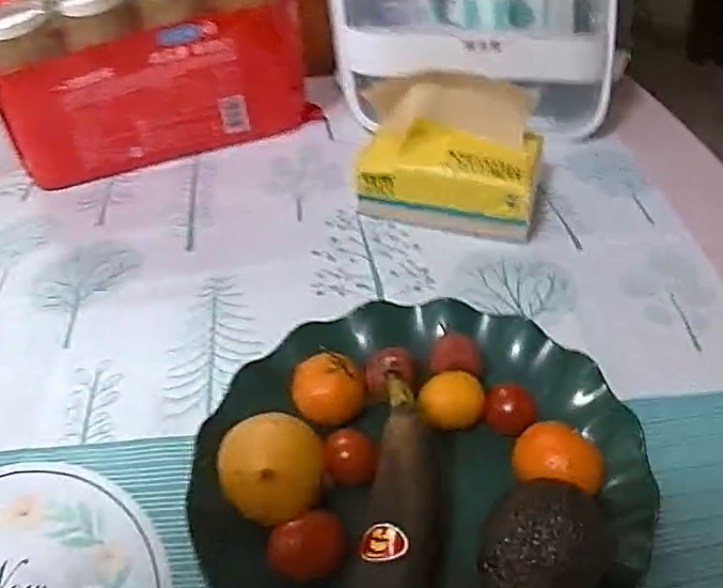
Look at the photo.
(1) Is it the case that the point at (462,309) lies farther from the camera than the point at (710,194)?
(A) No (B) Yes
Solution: A
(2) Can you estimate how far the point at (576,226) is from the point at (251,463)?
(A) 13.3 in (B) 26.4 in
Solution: A
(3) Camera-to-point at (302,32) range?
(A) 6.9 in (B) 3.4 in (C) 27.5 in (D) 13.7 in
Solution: C
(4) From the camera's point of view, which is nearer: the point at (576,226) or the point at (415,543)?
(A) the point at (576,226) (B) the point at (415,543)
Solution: B
